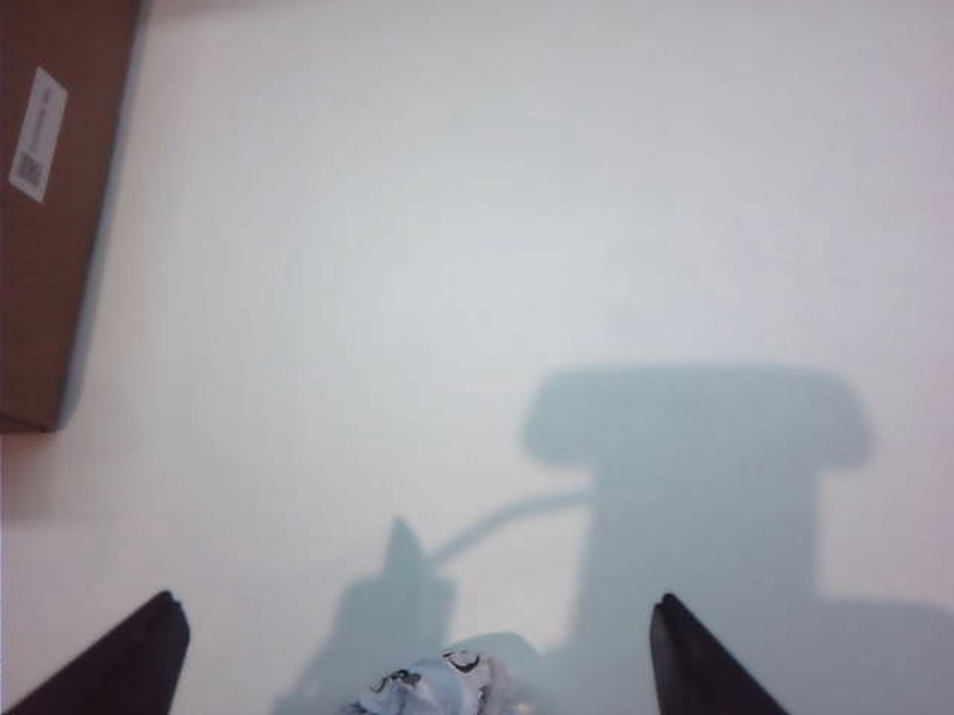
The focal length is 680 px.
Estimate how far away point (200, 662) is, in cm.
18.7
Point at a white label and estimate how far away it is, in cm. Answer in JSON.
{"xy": [38, 134], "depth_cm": 21.4}
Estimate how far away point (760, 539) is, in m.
0.17
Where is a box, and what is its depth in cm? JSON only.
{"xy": [52, 224], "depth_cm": 21.7}
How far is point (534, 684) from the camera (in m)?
0.17
